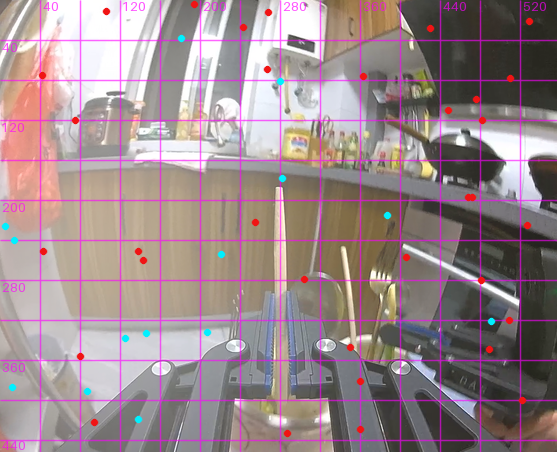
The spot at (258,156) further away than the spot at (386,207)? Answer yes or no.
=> yes
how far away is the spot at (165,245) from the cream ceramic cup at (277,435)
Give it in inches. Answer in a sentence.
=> The distance of the cream ceramic cup at (277,435) from the spot at (165,245) is about 35.6 in.
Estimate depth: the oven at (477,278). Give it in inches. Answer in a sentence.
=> The range from the camera to the oven at (477,278) is 16.1 in.
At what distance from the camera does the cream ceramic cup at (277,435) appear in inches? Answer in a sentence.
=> From the viewpoint of this photo, the cream ceramic cup at (277,435) is 3.5 in away.
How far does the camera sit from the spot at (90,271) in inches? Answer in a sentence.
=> Relative to the camera, the spot at (90,271) sits at a depth of 30.2 in.
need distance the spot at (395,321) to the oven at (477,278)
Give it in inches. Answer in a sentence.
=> Going straight from the spot at (395,321) to the oven at (477,278) covers 16.9 in.
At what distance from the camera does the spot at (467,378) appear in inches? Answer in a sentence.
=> Judging by eye, the spot at (467,378) is 3.2 in from the camera.
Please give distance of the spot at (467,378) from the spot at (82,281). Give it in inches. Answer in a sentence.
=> The actual distance between the spot at (467,378) and the spot at (82,281) is close to 46.0 in.
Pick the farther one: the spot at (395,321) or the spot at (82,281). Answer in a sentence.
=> Between the spot at (395,321) and the spot at (82,281), the more distant from the lens is the spot at (82,281).
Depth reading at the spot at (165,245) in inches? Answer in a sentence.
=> Looking through the camera, the spot at (165,245) is about 34.5 in away.
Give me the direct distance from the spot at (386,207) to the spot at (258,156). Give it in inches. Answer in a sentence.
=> A string stretched from the spot at (386,207) to the spot at (258,156) would measure 33.2 in.
